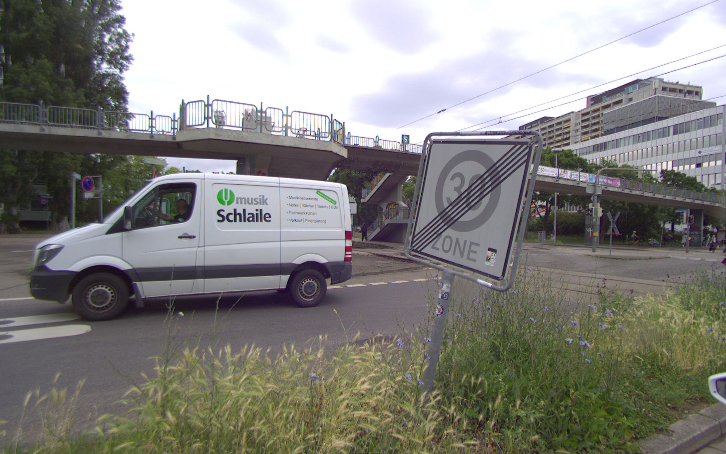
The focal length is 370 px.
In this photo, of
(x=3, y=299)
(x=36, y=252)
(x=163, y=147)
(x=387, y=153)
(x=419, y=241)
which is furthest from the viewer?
(x=387, y=153)

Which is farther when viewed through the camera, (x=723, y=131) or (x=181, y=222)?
(x=723, y=131)

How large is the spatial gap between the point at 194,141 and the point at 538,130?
41.4ft

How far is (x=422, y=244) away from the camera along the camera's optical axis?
2.65 meters

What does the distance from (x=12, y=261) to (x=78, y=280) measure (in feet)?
36.6

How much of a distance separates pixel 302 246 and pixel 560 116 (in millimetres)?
5440

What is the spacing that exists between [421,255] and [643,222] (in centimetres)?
6848

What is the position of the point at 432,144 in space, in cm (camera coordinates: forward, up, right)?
(265, 58, 47)

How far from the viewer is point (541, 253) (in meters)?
20.2

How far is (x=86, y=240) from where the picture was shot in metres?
5.47

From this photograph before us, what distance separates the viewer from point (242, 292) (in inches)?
318

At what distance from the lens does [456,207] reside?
250 centimetres

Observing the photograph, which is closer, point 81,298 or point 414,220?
point 414,220

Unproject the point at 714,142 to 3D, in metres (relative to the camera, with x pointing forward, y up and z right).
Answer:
(74.98, 16.93, 70.24)

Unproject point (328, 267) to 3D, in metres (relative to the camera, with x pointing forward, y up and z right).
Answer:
(7.19, -0.70, -0.72)

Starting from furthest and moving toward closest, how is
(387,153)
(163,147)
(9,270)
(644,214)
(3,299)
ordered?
1. (644,214)
2. (387,153)
3. (163,147)
4. (9,270)
5. (3,299)

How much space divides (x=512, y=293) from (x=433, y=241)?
6.41 m

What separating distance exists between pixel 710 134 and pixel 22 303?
104 meters

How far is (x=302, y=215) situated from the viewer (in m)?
7.00

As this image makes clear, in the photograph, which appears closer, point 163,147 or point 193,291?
point 193,291

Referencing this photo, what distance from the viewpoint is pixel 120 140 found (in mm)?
19159

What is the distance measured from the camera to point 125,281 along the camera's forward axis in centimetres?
605

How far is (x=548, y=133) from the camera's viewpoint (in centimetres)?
213
